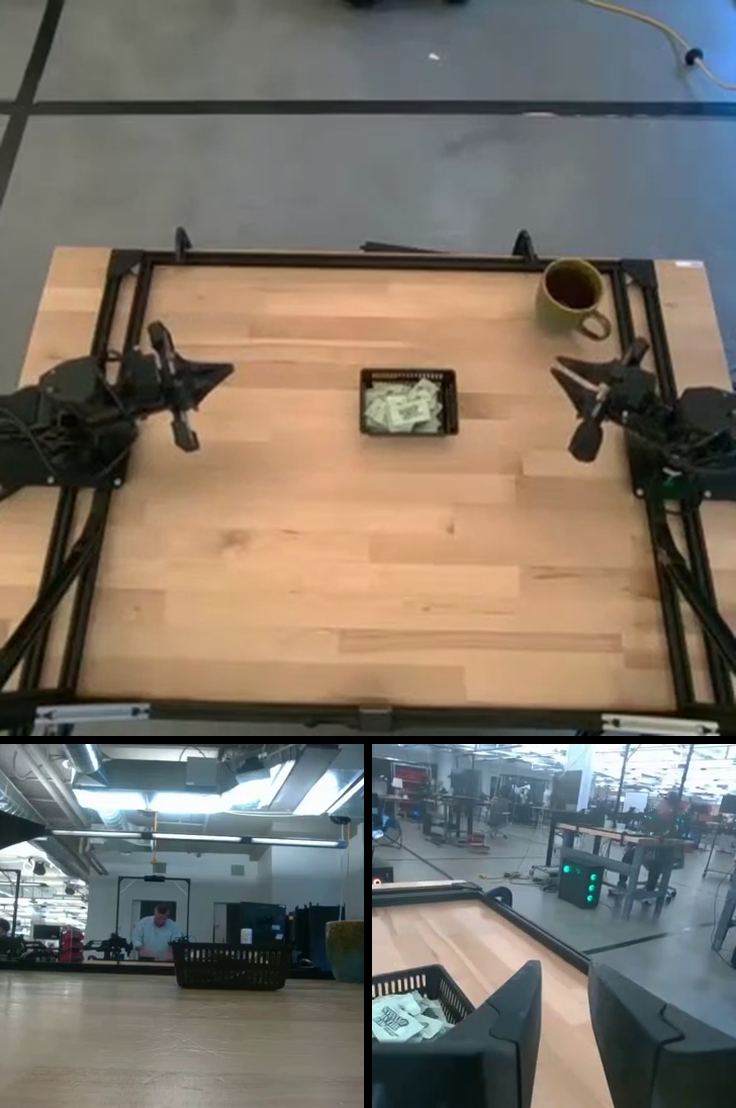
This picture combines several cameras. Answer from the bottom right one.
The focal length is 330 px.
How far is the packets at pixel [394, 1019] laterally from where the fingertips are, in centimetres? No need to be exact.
It's 14 centimetres to the left.
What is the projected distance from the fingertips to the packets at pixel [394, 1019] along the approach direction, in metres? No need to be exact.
0.15 metres from the fingertips.
